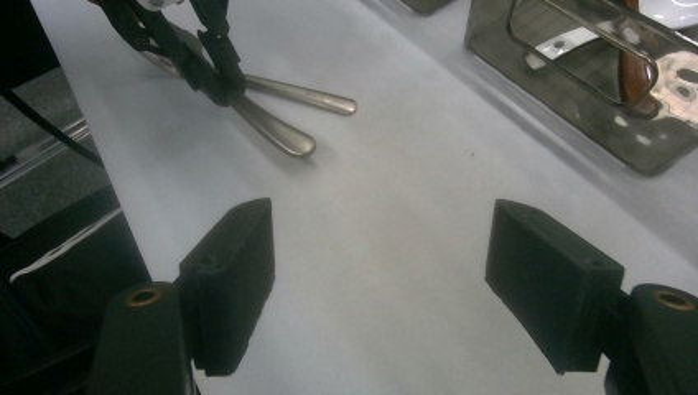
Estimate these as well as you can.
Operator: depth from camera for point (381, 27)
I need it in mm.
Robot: About 280 millimeters.
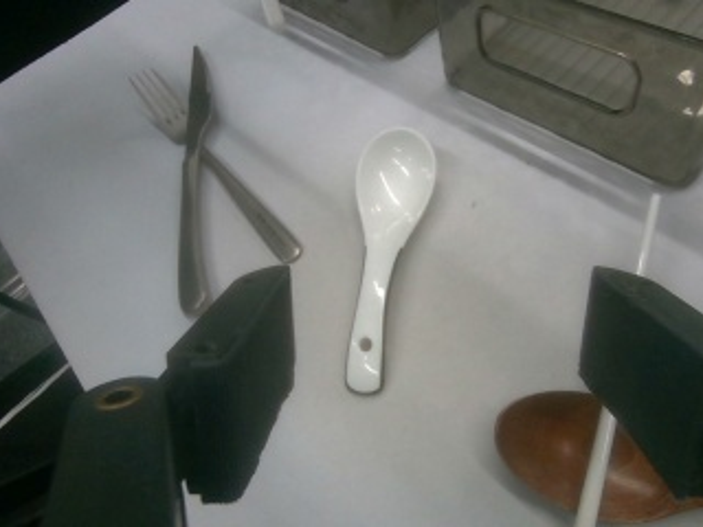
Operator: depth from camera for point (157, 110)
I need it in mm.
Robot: About 338 millimeters.
